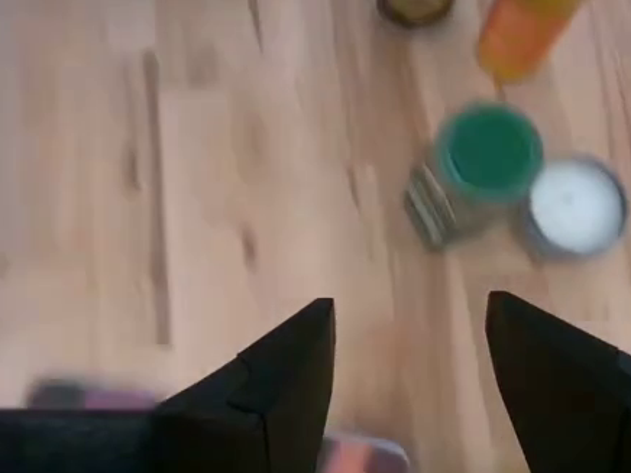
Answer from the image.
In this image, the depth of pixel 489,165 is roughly 0.18 metres.
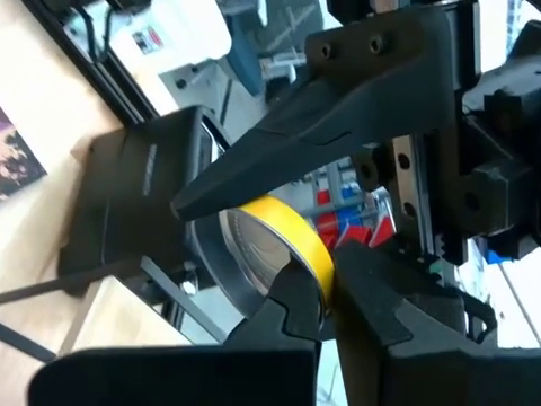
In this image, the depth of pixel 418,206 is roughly 0.13 metres.
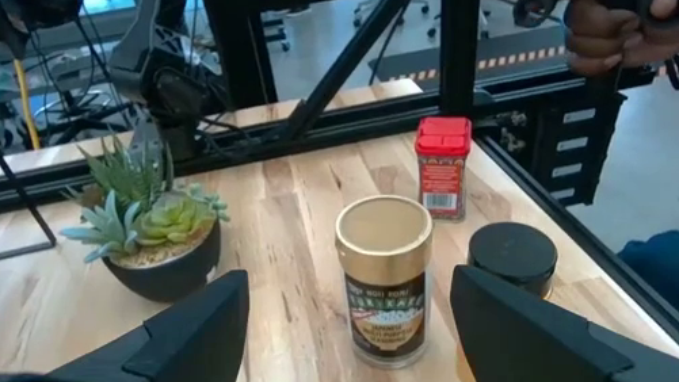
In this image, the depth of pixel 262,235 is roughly 0.45 metres.
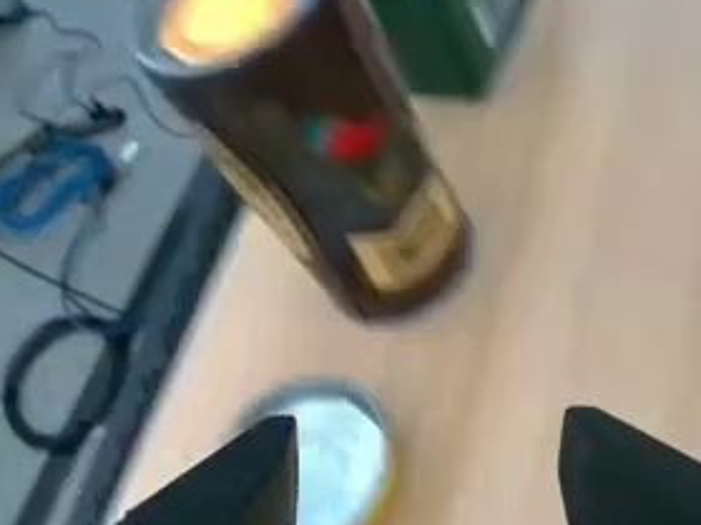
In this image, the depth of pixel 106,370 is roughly 1.53 metres.
